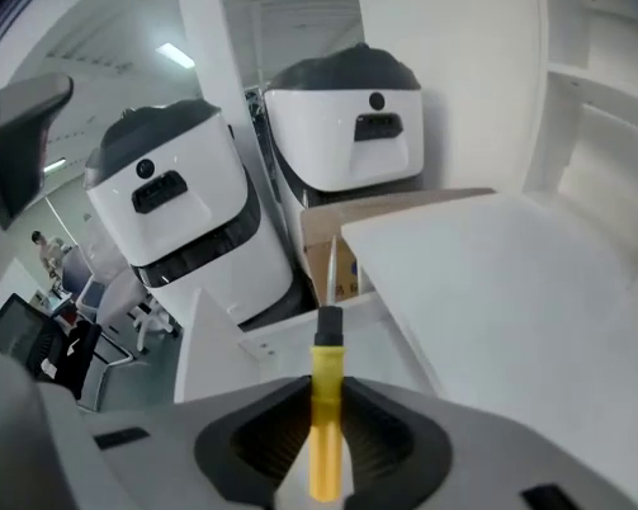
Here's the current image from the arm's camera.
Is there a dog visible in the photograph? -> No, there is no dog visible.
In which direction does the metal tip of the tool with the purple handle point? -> The handle is yellow, not purple; the tip points upward.
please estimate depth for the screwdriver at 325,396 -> 8.9 cm
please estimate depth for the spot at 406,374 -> 24.9 cm
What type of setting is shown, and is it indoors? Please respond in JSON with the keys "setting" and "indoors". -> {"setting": "office or laboratory-like workspace", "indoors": true}
